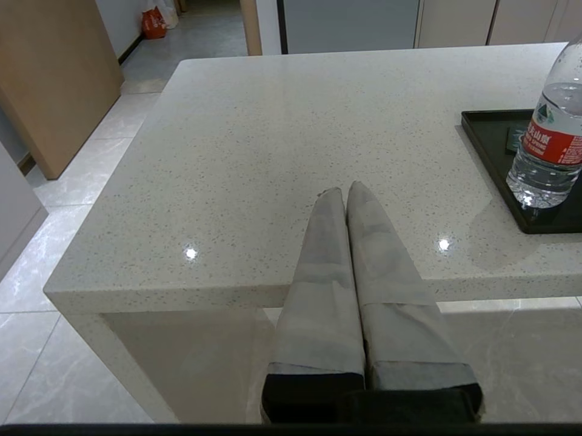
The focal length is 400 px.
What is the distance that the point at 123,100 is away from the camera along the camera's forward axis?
108.92 inches

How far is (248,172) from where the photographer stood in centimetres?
51.3

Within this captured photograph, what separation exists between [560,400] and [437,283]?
3.394 feet

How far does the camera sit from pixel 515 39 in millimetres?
1879

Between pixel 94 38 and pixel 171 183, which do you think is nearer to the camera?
pixel 171 183

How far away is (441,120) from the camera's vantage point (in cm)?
58.7

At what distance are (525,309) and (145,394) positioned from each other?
3.970 feet

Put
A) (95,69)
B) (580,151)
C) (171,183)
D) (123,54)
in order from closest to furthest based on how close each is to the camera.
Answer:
(580,151), (171,183), (95,69), (123,54)

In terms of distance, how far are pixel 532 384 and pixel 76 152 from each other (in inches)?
94.21

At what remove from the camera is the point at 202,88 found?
725 mm

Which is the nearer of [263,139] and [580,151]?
[580,151]

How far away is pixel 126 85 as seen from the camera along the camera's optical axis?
3.050 m

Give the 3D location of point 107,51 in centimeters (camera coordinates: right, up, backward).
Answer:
(-127.4, 116.4, -277.5)

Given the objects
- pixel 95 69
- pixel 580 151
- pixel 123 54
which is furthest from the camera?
pixel 123 54

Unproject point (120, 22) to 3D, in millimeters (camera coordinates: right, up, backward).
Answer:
(-1465, 1689, -3424)

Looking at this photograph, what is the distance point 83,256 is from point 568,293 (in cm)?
50.0

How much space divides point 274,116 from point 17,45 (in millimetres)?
1824

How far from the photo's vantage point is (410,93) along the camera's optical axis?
658 mm

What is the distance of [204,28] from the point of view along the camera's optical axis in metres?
3.979

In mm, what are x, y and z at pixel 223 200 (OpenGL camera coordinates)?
(-80, 20, -472)

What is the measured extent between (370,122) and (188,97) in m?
0.327

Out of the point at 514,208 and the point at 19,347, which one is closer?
the point at 514,208

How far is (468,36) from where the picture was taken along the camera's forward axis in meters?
1.874
